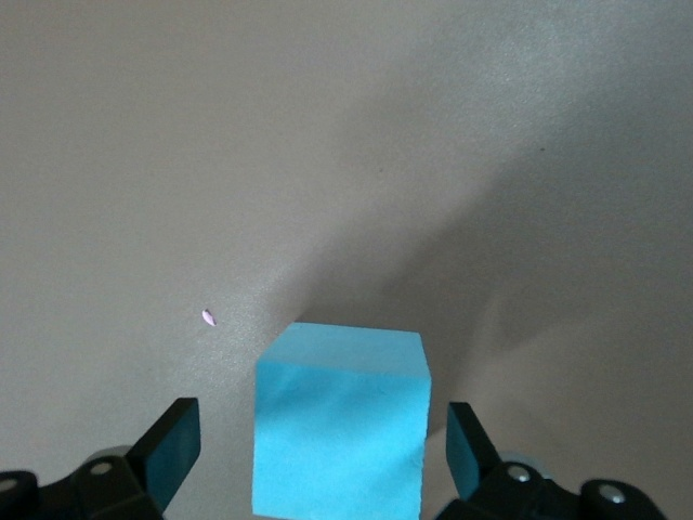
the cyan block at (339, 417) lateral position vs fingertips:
7 millimeters right.
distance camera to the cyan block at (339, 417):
145 millimeters.
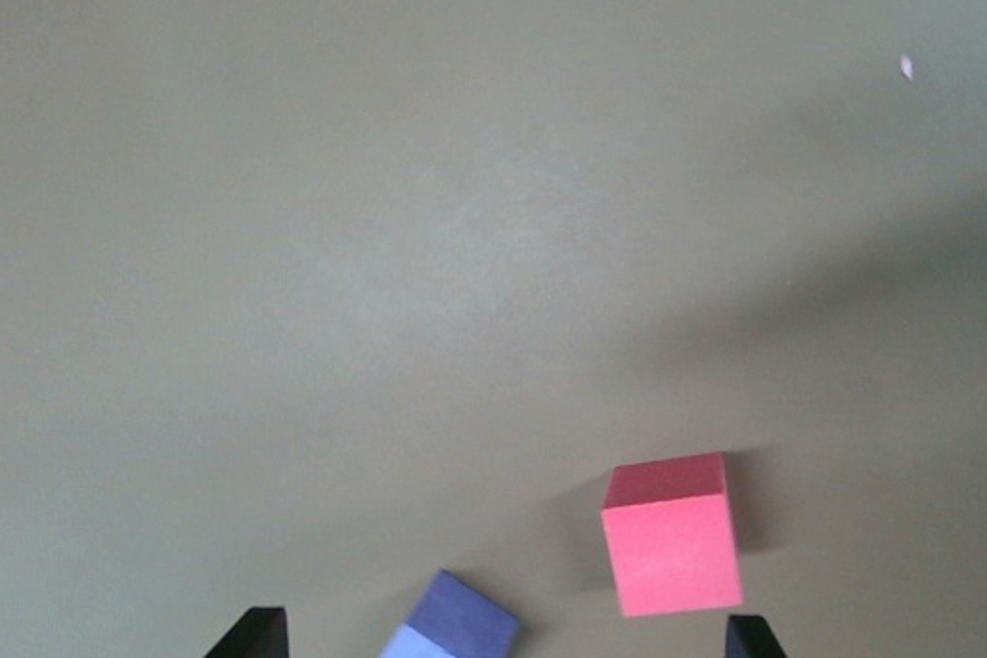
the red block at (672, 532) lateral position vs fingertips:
67 millimeters right.
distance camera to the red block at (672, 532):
358 millimeters.
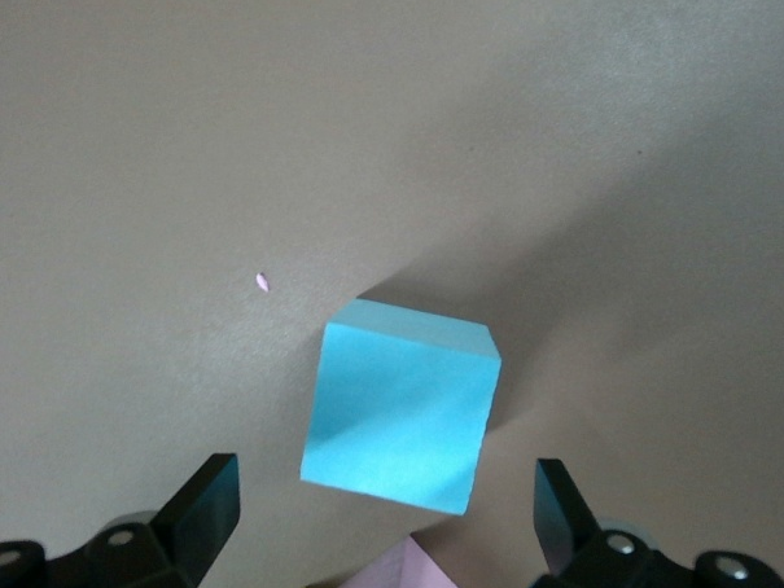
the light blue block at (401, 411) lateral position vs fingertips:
4 millimeters right.
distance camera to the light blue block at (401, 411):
173 millimeters.
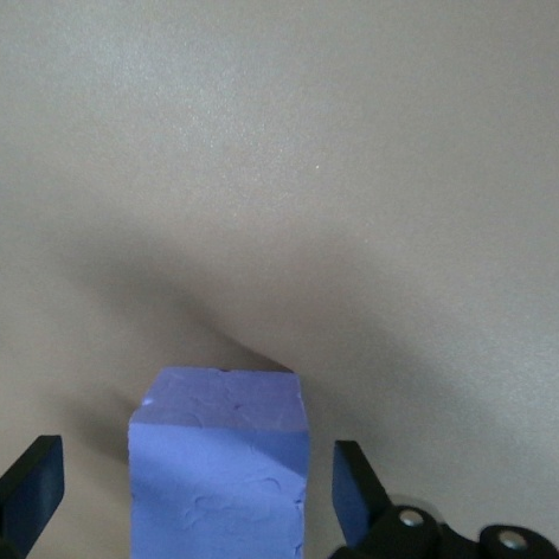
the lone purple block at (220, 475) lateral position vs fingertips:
8 millimeters right.
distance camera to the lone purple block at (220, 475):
154 millimeters.
